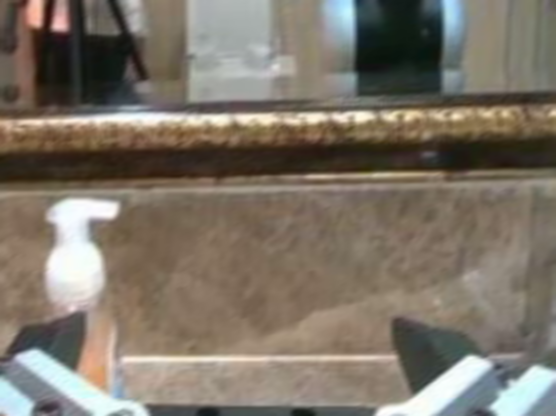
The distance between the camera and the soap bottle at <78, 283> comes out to 44.8 cm.
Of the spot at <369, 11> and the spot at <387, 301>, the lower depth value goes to the spot at <387, 301>.
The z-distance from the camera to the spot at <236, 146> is 53.5 cm.
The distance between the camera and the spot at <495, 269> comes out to 57.3 cm.
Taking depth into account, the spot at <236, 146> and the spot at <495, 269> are 23.3 cm apart.
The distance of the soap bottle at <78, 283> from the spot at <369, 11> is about 85.3 cm.
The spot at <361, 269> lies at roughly 57.0 cm from the camera.
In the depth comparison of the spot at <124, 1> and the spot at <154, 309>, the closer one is the spot at <154, 309>.
